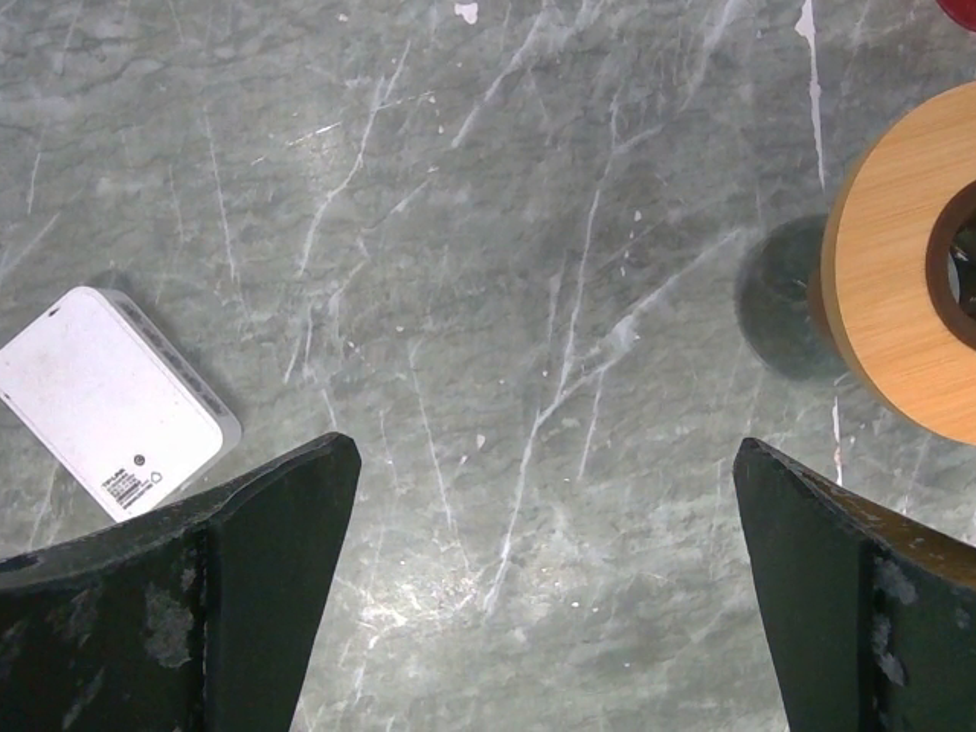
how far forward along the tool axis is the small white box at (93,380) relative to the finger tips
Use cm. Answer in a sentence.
The small white box at (93,380) lies ahead of the gripper tips, along the gripper axis, by 11.2 centimetres.
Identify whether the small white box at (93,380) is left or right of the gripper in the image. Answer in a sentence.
Measured against the claw, the small white box at (93,380) lies left.
